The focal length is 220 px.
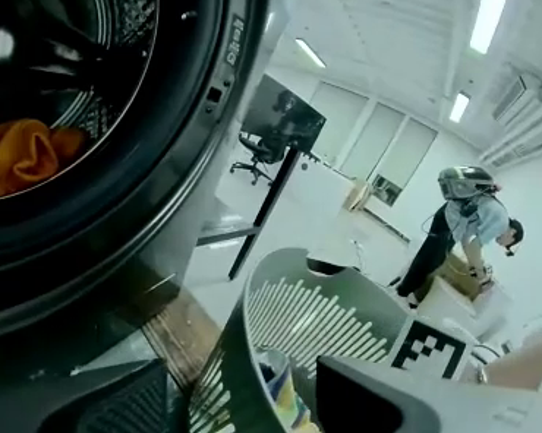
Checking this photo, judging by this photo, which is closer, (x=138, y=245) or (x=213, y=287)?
(x=138, y=245)

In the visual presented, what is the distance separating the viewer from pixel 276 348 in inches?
16.59

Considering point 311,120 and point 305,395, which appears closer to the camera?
point 305,395

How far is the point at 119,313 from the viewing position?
29.3 centimetres

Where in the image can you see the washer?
(8,75)

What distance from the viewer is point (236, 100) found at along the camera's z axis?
27.7 centimetres

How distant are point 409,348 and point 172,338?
475mm

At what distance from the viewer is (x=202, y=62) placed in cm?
20.8

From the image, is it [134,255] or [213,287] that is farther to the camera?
[213,287]

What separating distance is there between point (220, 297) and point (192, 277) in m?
0.174

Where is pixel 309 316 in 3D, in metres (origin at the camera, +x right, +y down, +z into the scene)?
(0.081, 0.198, 0.410)

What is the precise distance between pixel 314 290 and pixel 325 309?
0.049 metres

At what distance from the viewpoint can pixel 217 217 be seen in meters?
0.871

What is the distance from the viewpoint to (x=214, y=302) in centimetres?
93.9

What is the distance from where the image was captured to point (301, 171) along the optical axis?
128.87 inches

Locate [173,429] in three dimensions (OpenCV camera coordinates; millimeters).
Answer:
(-161, 358, 247)

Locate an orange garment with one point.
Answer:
[13, 160]

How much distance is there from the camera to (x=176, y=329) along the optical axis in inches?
16.78

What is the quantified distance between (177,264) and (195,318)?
0.589 ft
